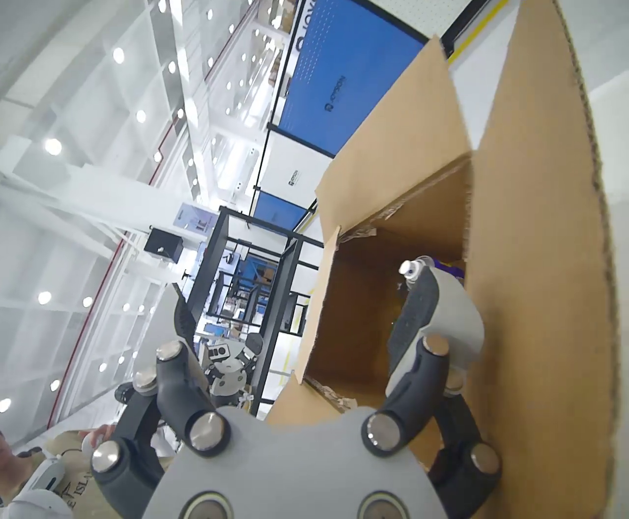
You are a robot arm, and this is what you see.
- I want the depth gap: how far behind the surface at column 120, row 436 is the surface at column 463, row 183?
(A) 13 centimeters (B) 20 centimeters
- A
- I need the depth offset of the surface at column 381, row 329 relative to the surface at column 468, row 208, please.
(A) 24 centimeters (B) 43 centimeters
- A
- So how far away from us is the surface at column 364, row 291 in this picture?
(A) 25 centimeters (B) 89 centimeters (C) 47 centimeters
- C
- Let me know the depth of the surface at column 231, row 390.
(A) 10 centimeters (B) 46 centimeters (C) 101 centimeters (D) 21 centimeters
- B
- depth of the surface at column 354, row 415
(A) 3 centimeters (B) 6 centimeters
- B
